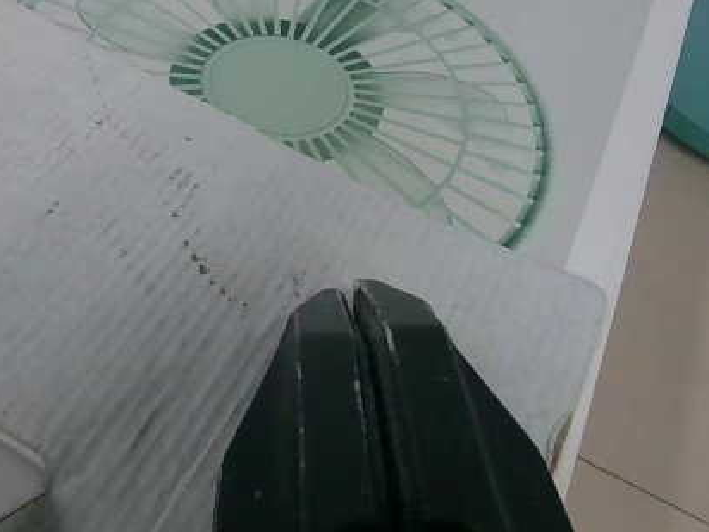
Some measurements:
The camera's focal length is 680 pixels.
Question: how far away is the spot at (448,420) from the camera in this shot
Answer: The depth is 7.1 cm.

Question: Is the spot at (317,357) nearer than 13 cm to the camera or not? (Y/N)
Answer: Y.

Question: Depth reading at the spot at (133,74)?
Answer: Approximately 12.9 cm.

